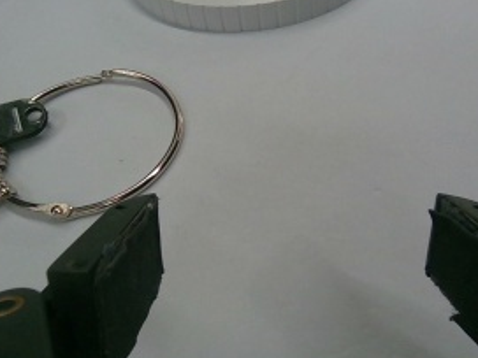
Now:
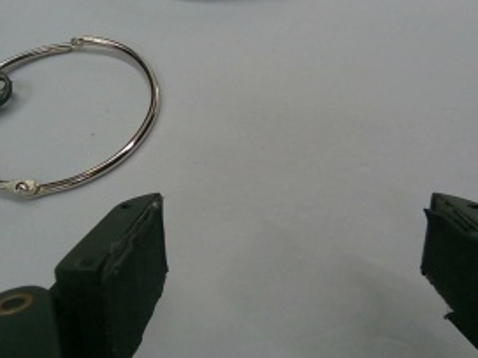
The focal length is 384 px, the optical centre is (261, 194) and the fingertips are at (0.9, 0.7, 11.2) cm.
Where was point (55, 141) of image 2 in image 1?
[86, 167]
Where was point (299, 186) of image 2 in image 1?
[314, 208]
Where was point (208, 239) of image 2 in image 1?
[227, 260]
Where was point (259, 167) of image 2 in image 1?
[276, 190]
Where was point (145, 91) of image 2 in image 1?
[170, 119]
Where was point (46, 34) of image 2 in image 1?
[78, 66]
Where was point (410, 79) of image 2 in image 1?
[420, 99]
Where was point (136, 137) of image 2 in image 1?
[161, 163]
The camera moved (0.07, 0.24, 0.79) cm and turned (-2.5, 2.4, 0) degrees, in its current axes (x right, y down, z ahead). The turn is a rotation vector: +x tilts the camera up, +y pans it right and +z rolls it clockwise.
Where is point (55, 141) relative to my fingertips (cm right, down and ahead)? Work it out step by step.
Same point in image 1: (86, 167)
Lens distortion: small, but the point shifts too little to triangulate reliably
Estimated depth ≈ 15.8 cm
Right of the camera = (x - centre x) · depth / focal length = (55 - 261) · 15.8 / 384 = -8.5 cm
Down from the camera = (y - centre y) · depth / focal length = (141 - 194) · 15.8 / 384 = -2.2 cm
Offset = (right, down, depth) - fingertips = (-8.5, -2.2, 15.8) - (0.9, 0.7, 11.2) = (-9.4, -2.9, 4.6) cm
If I closed now, would that point be between the fingertips? no
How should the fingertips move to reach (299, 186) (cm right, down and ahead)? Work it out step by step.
Same point in image 1: (314, 208)
Lens distortion: small
Corrected for the turn = (314, 208) rotated by (2.5, -2.4, 0) degrees = (298, 191)
Shift in y = 191 - 186 = 5 px, too small to triangulate
Estimated depth ≈ 14.2 cm
Right of the camera = (x - centre x) · depth / focal length = (299 - 261) · 14.2 / 384 = 1.4 cm
Down from the camera = (y - centre y) · depth / focal length = (186 - 194) · 14.2 / 384 = -0.3 cm
Offset = (right, down, depth) - fingertips = (1.4, -0.3, 14.2) - (0.9, 0.7, 11.2) = (0.5, -1.0, 3.0) cm
If I closed now, would that point be between the fingertips? no
